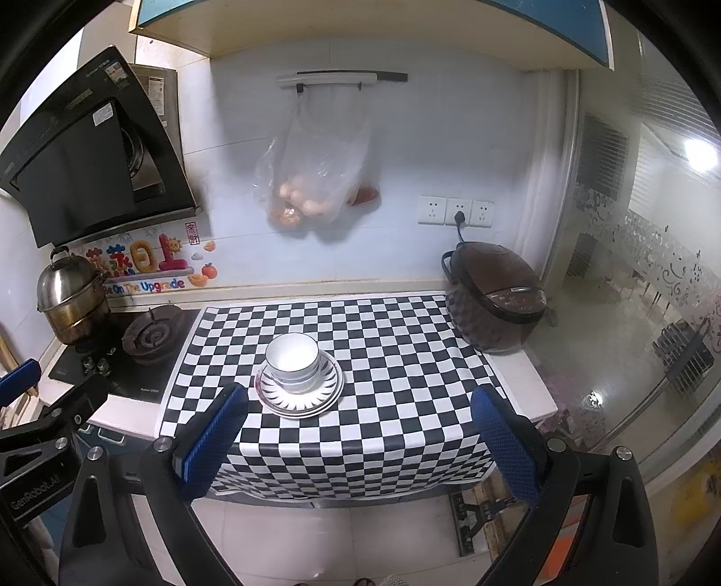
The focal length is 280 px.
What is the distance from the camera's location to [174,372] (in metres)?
0.623

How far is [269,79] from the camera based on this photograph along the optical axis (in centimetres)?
52.4

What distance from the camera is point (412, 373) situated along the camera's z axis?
2.193 feet

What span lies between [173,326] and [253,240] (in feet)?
1.254

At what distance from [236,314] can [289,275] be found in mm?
222

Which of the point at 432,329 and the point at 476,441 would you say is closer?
the point at 476,441

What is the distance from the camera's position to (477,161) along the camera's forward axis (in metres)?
0.707

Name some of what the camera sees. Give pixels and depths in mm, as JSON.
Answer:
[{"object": "bowls", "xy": [293, 361], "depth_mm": 538}]

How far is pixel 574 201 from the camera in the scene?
608mm

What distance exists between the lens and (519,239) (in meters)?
0.769

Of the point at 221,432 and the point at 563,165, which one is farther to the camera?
the point at 563,165

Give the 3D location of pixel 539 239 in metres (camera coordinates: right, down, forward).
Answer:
(0.556, -0.202, 0.706)

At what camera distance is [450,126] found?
64.2cm

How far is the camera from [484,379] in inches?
25.25

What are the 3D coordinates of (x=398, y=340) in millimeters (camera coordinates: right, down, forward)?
(111, 98, 763)

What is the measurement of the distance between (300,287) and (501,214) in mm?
733

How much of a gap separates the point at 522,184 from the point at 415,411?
2.599 feet

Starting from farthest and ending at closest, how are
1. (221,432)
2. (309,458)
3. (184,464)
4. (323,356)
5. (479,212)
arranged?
(479,212), (323,356), (309,458), (221,432), (184,464)
